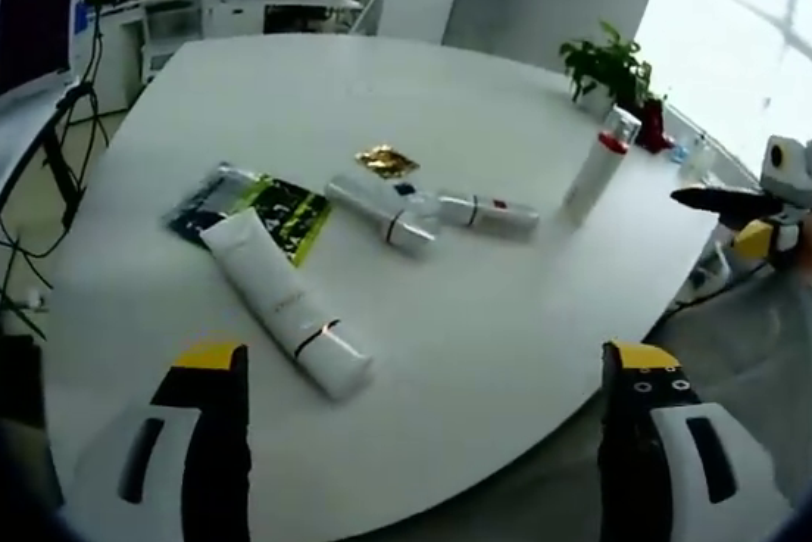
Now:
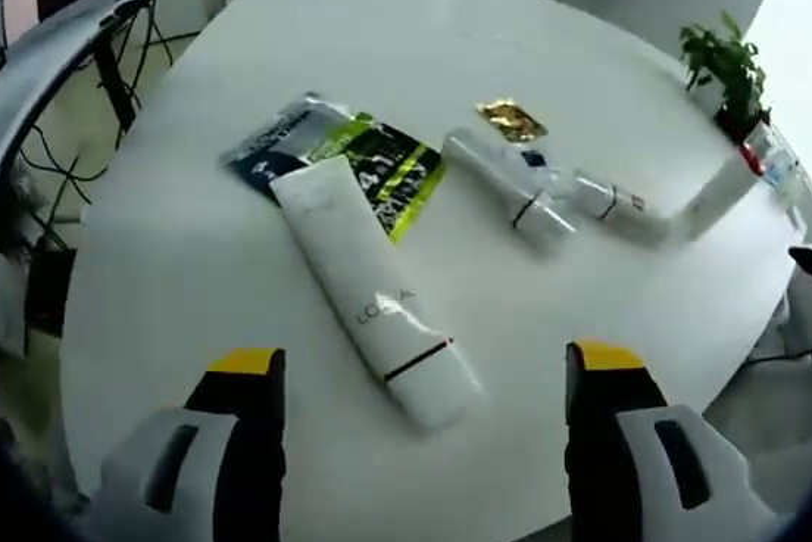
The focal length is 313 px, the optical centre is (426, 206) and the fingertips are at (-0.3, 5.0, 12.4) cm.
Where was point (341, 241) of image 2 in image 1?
[257, 268]
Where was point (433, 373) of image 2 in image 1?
[329, 346]
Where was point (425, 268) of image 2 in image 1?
[323, 281]
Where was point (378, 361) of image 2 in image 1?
[290, 346]
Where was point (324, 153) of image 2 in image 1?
[238, 208]
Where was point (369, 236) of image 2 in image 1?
[278, 262]
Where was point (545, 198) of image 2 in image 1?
[408, 217]
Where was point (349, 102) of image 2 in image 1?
[254, 167]
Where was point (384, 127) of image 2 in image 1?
[281, 183]
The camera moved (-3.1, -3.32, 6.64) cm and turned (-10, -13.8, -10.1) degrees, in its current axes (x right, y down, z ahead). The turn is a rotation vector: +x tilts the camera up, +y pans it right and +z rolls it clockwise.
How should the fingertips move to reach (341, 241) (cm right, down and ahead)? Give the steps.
Match in image 1: (257, 268)
Lens distortion: significant, but it mostly cancels in the depth
With the camera's turn undone = (257, 268) rotated by (10, 13.8, 10.1) degrees = (343, 188)
Shift in y = 188 - 241 = -53 px
Pixels from centre = 188 - 206 = -18 px
Depth = (focal length × move down - pixels from centre × move ahead) / shift = (313 × (-3.32) - (-18) × 6.64) / (-53) = (-1039.16 - (-119.52)) / (-53) = -919.64 / (-53) = 17.4 cm
Right of the camera ≈ -4.9 cm
Down from the camera ≈ 2.0 cm
Offset = (right, down, depth) - fingertips = (-4.9, 2.0, 17.4) - (-0.3, 5.0, 12.4) = (-4.6, -3.0, 5.0) cm
Would closing now pinch that exact spot? no
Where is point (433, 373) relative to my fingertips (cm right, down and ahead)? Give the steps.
Match in image 1: (329, 346)
Lens distortion: significant, but it mostly cancels in the depth
With the camera's turn undone = (329, 346) rotated by (10, 13.8, 10.1) degrees = (394, 269)
Shift in y = 269 - 373 = -104 px
Pixels from centre = 269 - 206 = 63 px
Depth = (focal length × move down - pixels from centre × move ahead) / shift = (313 × (-3.32) - 63 × 6.64) / (-104) = (-1039.16 - 418.32) / (-104) = -1457.48 / (-104) = 14.0 cm
Right of the camera ≈ 0.4 cm
Down from the camera ≈ 8.3 cm
Offset = (right, down, depth) - fingertips = (0.4, 8.3, 14.0) - (-0.3, 5.0, 12.4) = (0.7, 3.3, 1.6) cm
Would closing now pinch that exact spot? no
